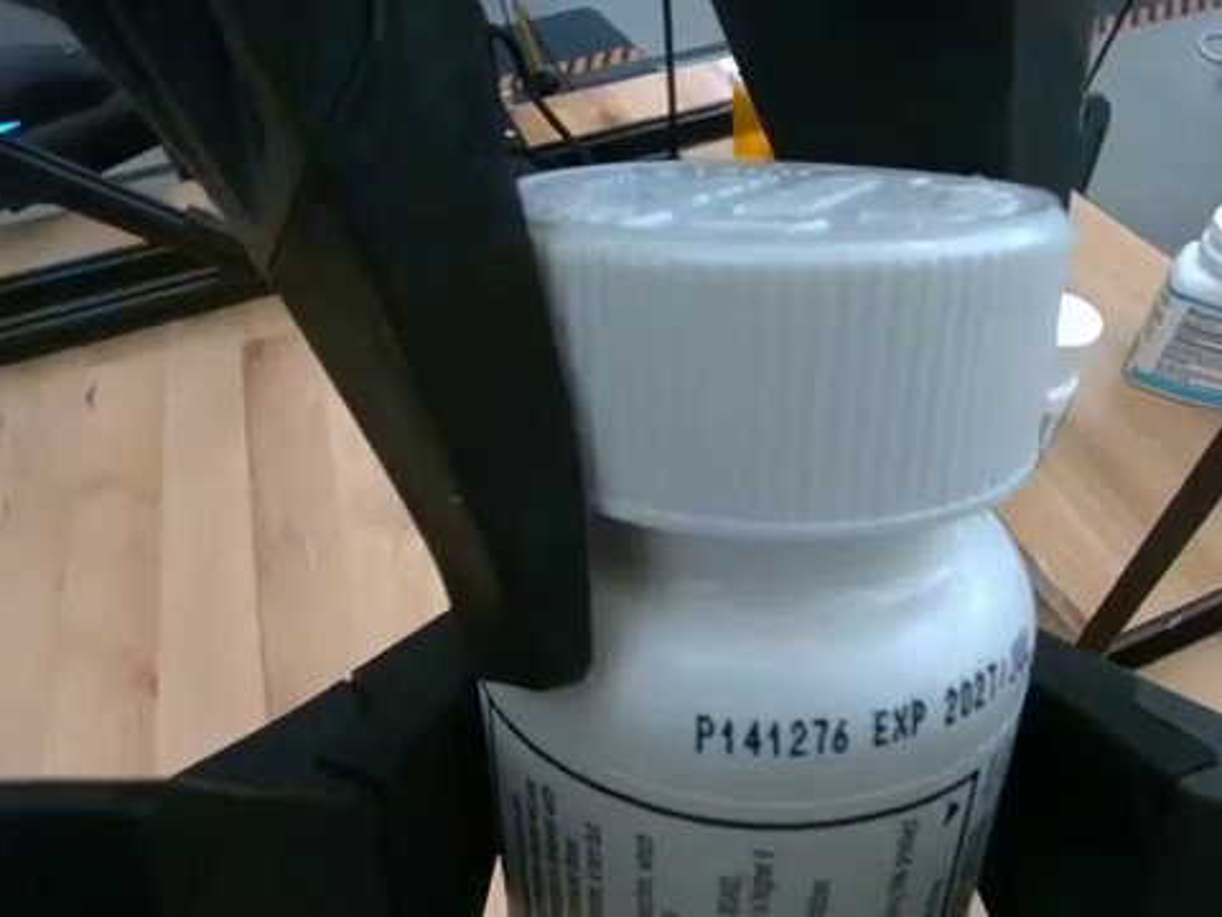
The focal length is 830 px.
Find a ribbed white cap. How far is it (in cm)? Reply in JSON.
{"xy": [808, 306], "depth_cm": 4.8}
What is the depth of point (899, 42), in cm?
8.0
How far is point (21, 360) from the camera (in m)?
0.521
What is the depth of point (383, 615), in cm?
38.4
